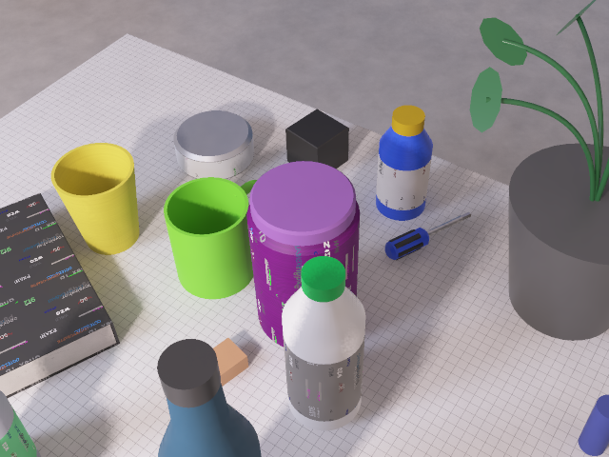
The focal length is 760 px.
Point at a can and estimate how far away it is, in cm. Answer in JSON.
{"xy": [214, 145], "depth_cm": 79.5}
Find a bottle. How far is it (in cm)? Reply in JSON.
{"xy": [324, 347], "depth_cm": 52.2}
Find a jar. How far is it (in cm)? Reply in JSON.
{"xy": [298, 232], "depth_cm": 54.8}
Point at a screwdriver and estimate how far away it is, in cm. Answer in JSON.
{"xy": [417, 239], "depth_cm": 72.0}
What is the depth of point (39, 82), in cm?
206.9
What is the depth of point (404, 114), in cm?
69.6
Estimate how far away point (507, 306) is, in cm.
68.4
